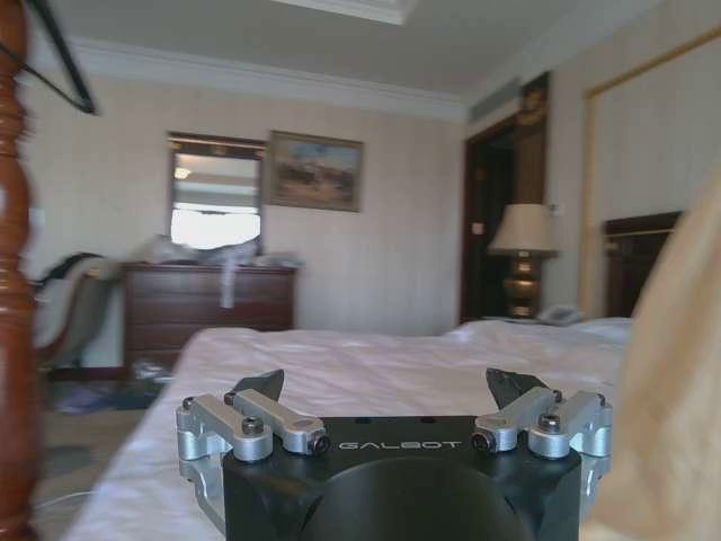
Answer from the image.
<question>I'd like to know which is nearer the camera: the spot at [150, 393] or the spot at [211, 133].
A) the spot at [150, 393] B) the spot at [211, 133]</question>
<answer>A</answer>
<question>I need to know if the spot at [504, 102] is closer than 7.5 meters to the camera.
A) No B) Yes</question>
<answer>B</answer>
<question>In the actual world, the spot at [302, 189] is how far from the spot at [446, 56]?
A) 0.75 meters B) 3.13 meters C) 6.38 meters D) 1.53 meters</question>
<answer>D</answer>
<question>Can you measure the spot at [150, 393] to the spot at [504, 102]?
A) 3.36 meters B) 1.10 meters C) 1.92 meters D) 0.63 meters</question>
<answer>A</answer>
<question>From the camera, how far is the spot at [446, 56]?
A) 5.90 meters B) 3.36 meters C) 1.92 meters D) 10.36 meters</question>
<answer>B</answer>
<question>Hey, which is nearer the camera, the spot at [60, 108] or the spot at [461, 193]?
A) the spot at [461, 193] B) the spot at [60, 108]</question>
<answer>B</answer>
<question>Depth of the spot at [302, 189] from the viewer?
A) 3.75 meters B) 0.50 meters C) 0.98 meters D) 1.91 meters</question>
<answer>A</answer>
